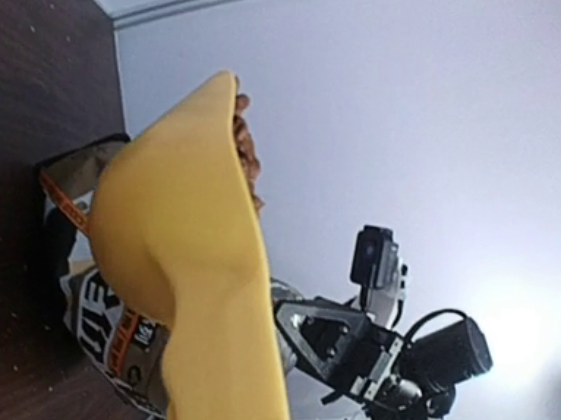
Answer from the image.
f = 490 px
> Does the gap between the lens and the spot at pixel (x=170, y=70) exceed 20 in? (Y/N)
Y.
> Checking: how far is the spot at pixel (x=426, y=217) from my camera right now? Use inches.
~34.7 in.
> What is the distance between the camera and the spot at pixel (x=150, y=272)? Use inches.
~4.4 in.
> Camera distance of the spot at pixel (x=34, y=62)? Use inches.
~20.5 in.
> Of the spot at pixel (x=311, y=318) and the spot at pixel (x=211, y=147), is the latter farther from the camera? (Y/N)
N.
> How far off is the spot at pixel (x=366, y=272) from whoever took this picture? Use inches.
~16.6 in.
